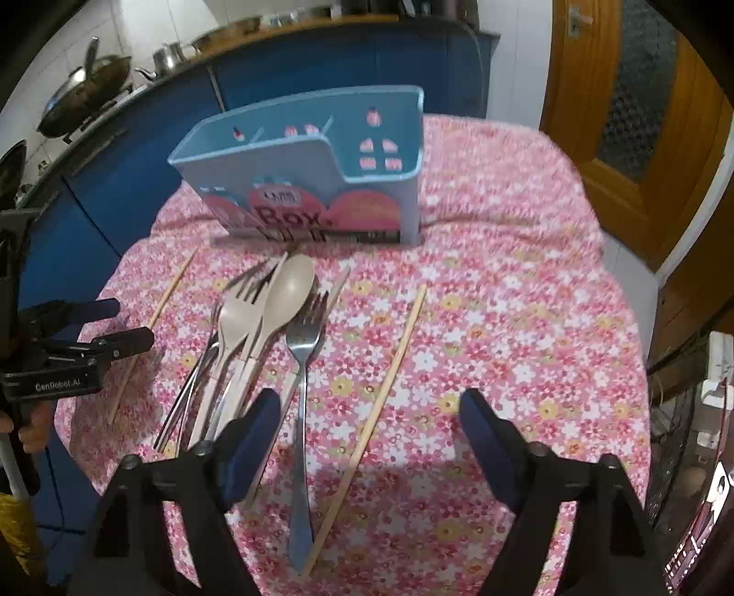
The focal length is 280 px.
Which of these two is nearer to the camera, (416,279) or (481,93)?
(416,279)

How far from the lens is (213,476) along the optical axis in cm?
6.3

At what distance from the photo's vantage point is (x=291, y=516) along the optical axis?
0.12m

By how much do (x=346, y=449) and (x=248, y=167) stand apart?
18.2cm

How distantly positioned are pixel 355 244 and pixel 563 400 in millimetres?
188

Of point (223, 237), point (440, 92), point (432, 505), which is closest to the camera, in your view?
point (432, 505)

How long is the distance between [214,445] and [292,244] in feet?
0.62

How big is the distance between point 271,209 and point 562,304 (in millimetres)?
226

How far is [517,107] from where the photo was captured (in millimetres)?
929

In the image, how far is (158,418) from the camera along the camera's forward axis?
0.15 meters

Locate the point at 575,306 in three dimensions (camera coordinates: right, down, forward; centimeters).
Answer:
(15.2, -0.9, 16.6)

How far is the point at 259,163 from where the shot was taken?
5.89 inches

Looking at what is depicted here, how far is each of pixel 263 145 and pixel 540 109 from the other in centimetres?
143.1

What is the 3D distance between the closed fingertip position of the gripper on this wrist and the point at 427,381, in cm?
4.0

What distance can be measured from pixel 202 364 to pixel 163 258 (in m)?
0.17

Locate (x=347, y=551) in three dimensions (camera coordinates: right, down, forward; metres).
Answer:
(-0.010, 0.120, 0.109)

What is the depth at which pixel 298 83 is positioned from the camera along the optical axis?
0.50 meters

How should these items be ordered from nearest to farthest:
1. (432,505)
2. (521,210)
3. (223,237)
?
(432,505)
(521,210)
(223,237)

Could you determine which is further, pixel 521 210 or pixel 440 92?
pixel 440 92

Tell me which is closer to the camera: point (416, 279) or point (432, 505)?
point (432, 505)

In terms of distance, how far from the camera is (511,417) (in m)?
0.14

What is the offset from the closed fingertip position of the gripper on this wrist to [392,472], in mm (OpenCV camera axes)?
(12, 43, 1)

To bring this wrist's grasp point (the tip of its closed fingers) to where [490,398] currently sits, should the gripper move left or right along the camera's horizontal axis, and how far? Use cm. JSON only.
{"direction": "right", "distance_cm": 6.8}

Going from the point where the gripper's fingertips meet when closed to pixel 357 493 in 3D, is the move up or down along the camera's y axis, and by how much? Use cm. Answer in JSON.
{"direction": "down", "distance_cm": 5.4}

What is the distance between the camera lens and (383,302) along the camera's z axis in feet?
0.60

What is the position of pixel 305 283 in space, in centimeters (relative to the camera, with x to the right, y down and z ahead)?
(-4.2, -2.4, 18.8)

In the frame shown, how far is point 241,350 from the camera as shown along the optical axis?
0.18m
